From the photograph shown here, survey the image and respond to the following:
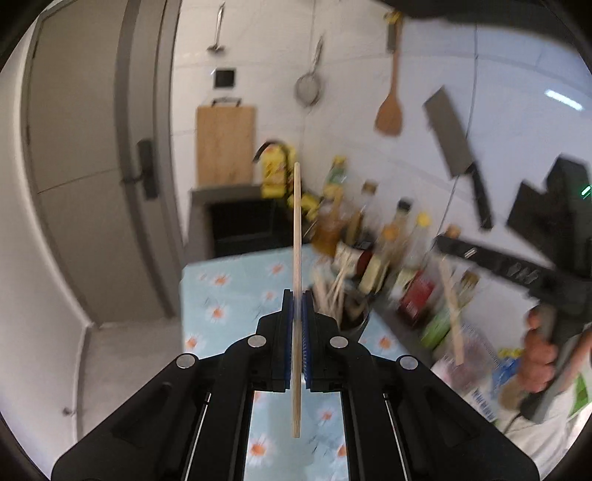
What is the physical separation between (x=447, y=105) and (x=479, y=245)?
35.9cm

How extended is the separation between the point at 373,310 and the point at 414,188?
0.31 m

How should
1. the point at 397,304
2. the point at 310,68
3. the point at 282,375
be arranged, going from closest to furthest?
the point at 282,375 < the point at 397,304 < the point at 310,68

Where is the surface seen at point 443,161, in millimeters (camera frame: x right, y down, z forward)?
(308, -165, 384)

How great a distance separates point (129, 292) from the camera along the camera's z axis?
42.85 inches

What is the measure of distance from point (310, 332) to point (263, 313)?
0.42 metres

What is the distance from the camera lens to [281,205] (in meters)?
0.96

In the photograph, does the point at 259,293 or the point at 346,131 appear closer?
the point at 259,293

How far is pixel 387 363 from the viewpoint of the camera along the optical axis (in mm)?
70

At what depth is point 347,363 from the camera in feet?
0.22

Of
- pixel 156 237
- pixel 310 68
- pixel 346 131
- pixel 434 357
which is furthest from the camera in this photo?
pixel 156 237

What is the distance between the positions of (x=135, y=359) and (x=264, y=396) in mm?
1280

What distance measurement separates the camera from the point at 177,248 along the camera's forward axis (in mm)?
1079

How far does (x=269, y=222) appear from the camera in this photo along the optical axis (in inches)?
42.43

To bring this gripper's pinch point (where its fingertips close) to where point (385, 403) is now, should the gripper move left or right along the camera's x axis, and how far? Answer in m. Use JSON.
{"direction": "right", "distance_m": 0.026}

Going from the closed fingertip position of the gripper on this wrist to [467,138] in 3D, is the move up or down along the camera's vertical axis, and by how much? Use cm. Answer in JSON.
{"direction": "up", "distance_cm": 23.2}

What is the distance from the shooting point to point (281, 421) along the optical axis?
28.3 centimetres

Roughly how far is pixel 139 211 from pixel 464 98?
1.24 m

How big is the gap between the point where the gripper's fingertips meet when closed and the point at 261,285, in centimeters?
43.9

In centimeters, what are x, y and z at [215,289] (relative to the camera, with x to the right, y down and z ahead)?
(-19.6, 11.9, 52.2)

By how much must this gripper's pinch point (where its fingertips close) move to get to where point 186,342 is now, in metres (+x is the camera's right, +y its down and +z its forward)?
(-0.219, 0.170, 0.258)

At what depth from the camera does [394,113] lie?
46.6 centimetres

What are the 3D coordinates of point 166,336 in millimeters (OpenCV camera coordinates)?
(-848, 628, 1231)

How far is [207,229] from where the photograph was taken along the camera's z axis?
751 millimetres

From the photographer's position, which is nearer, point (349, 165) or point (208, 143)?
point (349, 165)

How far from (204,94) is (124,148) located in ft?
1.37

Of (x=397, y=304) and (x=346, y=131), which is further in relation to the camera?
(x=346, y=131)
